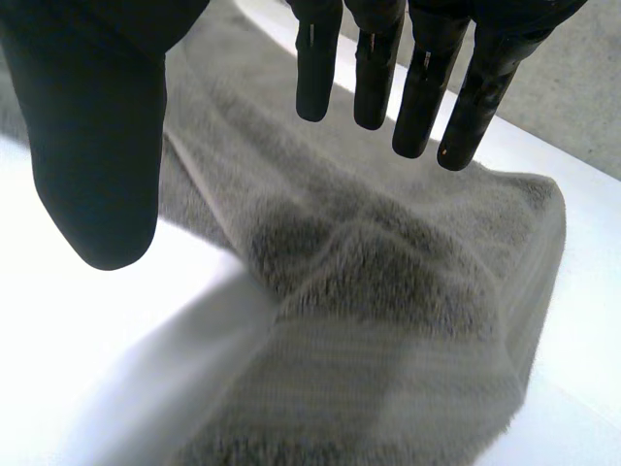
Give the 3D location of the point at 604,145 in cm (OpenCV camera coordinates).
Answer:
(46.6, -13.3, 59.4)

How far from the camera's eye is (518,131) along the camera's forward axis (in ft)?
2.069

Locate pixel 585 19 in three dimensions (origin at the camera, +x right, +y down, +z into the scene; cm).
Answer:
(40.3, -30.4, 54.9)

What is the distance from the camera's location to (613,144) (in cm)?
58.7

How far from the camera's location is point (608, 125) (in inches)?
22.87

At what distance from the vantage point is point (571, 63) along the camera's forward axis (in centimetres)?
57.7

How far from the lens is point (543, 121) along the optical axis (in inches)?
24.58

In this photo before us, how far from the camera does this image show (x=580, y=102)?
1.932ft

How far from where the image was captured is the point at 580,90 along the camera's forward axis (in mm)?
583

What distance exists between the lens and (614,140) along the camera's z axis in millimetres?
584

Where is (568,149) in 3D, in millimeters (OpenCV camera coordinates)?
(427, -132, 620)

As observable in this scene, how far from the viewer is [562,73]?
1.925 feet
